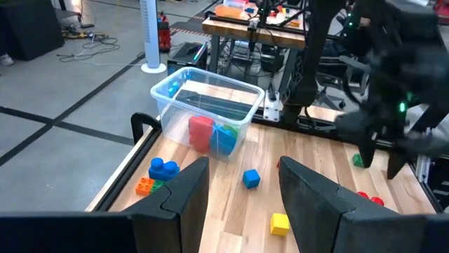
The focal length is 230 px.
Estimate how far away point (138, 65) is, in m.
2.930
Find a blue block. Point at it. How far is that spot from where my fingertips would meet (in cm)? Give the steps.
Where the fingertips would meet: at (247, 168), depth ≈ 11.0 cm
Blue block: at (251, 178), depth ≈ 52.8 cm
Forward = object depth - fingertip depth = 52.8 - 11.0 = 41.8 cm
Right of the fingertips ≈ 4.9 cm
Down from the fingertips ≈ 9.8 cm
Straight-line distance = sqrt(forward^2 + right^2 + down^2) = sqrt(41.8^2 + 4.9^2 + 9.8^2) = 43.2 cm
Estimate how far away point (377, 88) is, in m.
0.364
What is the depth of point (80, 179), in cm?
150.6
